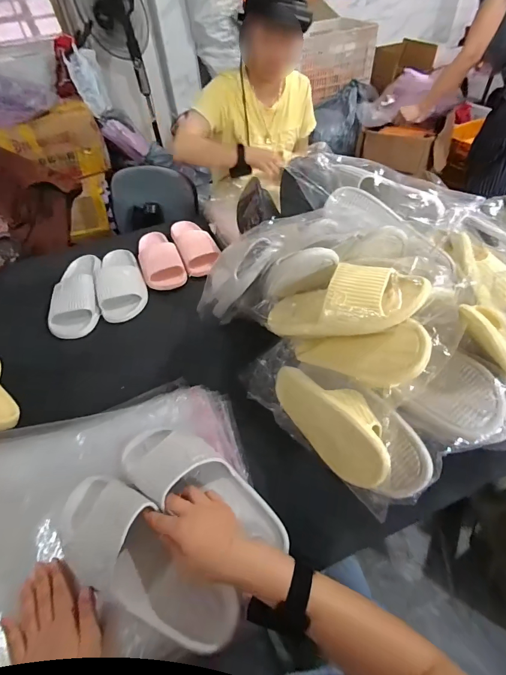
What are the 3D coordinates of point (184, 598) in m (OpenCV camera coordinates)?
(-0.083, 0.314, 0.417)

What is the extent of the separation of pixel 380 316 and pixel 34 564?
57.5cm

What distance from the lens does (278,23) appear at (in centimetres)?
90.2

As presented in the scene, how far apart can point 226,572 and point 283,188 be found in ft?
2.368

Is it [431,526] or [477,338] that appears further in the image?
[431,526]

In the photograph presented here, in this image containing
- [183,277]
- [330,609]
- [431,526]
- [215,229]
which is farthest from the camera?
[431,526]

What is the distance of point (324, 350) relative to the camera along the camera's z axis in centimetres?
55.7

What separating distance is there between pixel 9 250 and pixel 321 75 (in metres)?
2.258

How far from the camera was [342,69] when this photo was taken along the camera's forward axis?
2252 millimetres

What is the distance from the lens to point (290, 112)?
114.9 cm

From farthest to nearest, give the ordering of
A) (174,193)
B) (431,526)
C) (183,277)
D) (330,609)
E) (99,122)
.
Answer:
(99,122) → (174,193) → (431,526) → (183,277) → (330,609)

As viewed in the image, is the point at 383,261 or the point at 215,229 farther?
the point at 215,229

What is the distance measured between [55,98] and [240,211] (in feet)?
6.689

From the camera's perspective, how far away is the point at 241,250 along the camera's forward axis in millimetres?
583

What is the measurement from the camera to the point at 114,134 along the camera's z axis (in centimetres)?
235.2

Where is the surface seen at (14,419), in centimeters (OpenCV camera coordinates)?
(-43.3, 14.8, 62.8)

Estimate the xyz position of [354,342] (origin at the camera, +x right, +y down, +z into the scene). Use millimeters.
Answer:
(151, 8, 516)

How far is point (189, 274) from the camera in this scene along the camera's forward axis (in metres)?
0.892

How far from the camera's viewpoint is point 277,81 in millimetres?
1074

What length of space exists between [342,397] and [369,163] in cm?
50.6

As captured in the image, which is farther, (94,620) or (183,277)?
(183,277)

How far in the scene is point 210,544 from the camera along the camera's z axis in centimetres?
39.5

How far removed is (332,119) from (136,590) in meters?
2.402
